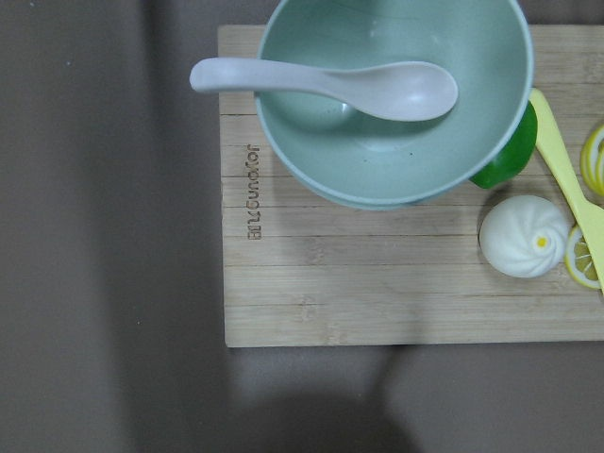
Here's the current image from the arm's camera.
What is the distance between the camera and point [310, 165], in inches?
9.3 in.

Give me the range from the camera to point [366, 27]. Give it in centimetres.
26.2 cm.

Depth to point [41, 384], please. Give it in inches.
13.6 in.

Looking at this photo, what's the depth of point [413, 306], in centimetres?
33.6 cm.

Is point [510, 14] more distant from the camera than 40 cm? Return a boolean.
False

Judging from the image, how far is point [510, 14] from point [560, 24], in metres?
0.151 m.

